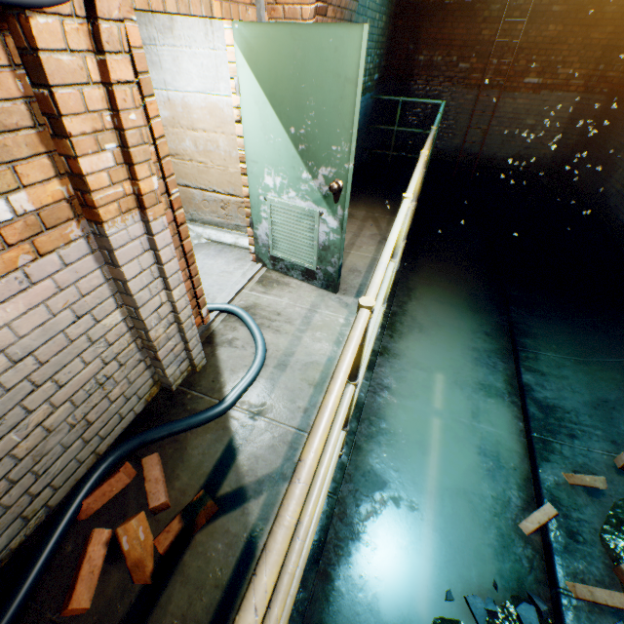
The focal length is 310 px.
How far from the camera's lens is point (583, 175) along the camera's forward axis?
6.67 meters

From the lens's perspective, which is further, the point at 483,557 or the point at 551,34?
the point at 551,34

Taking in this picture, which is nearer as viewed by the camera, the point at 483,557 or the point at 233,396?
the point at 233,396

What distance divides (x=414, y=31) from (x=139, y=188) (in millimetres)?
8328

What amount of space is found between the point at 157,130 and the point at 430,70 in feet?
26.1

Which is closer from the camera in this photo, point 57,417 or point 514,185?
point 57,417

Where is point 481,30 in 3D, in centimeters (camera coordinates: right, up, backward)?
(357, 593, -658)

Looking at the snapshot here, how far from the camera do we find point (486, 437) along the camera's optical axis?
321 centimetres

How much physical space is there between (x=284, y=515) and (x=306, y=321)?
2332 millimetres

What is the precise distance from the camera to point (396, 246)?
93.7 inches

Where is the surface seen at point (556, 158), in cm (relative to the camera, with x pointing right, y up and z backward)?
(576, 362, -736)

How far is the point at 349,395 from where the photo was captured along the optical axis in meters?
1.53

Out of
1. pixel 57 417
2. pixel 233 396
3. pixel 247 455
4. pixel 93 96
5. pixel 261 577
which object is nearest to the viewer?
pixel 261 577

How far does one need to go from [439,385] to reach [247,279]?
8.34ft

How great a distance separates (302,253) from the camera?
3221 mm

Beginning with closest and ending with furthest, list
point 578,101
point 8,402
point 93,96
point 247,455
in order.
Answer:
1. point 93,96
2. point 8,402
3. point 247,455
4. point 578,101

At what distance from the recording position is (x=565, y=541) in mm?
2445

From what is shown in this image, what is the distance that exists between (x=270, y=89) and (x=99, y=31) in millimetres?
1564

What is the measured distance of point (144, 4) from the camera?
62.8 inches

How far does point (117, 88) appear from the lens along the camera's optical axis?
1.28 m

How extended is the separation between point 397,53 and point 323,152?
665 cm

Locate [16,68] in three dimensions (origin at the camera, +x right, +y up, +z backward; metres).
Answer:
(-1.03, 0.85, -1.08)

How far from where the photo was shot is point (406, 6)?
654 centimetres
